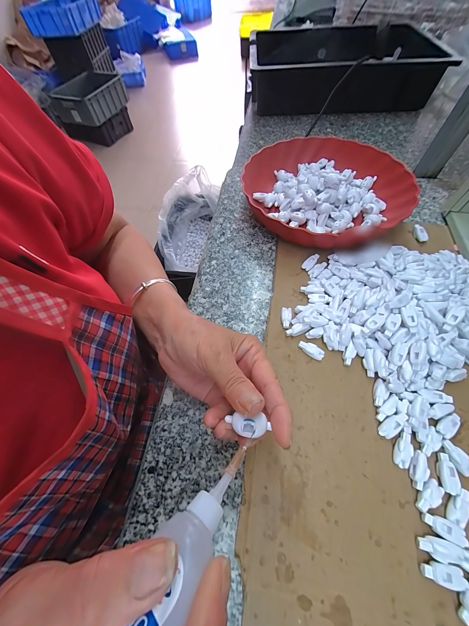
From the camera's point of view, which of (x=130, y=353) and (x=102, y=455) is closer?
(x=102, y=455)

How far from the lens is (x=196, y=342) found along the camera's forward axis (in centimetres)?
17.7

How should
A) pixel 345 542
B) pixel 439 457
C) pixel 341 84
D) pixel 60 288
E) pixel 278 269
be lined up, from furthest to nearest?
pixel 341 84 → pixel 278 269 → pixel 439 457 → pixel 345 542 → pixel 60 288

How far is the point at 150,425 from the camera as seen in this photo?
25.9 cm

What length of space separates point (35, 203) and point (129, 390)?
0.158 metres

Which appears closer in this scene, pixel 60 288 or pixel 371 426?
pixel 60 288

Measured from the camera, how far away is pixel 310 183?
0.359m

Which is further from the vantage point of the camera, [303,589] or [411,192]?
[411,192]

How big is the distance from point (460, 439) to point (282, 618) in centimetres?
21.0

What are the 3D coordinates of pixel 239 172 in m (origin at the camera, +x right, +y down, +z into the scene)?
(0.009, -0.265, 0.434)

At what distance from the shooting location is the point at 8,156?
0.139m

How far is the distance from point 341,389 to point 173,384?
17.9cm

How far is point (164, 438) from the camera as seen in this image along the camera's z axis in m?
0.226

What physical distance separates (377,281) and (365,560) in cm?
26.1

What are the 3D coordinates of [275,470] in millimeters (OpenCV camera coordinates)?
(37, 142, 208)

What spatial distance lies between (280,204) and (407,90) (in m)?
0.531

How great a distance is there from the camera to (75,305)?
163mm

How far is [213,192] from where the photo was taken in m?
1.194

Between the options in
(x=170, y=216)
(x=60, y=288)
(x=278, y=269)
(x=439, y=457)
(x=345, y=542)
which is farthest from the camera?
(x=170, y=216)

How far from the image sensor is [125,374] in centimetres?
20.4

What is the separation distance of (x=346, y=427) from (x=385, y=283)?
0.547 feet

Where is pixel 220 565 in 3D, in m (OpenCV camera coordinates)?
(-0.006, 0.108, 0.099)

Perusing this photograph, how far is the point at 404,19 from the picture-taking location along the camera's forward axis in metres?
0.721
